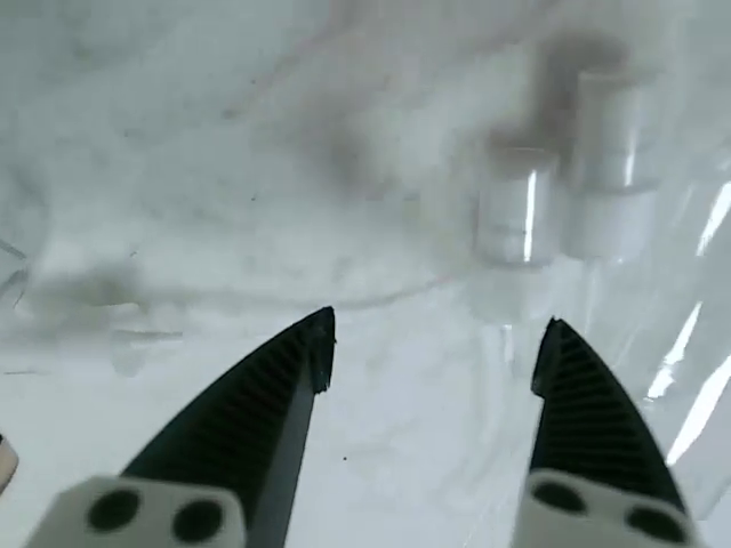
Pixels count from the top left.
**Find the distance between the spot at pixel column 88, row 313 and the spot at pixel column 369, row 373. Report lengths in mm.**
Best guess: 95 millimeters.

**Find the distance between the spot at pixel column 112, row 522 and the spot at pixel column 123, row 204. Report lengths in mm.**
Best guess: 108 millimeters.

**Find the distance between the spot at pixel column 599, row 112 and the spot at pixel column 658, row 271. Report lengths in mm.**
Best guess: 51 millimeters.

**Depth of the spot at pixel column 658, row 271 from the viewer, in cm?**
It's roughly 15.2 centimeters from the lens.

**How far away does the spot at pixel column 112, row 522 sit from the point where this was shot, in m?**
0.069 meters or so.

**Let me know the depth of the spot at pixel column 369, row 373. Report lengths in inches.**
6.9 inches or so.

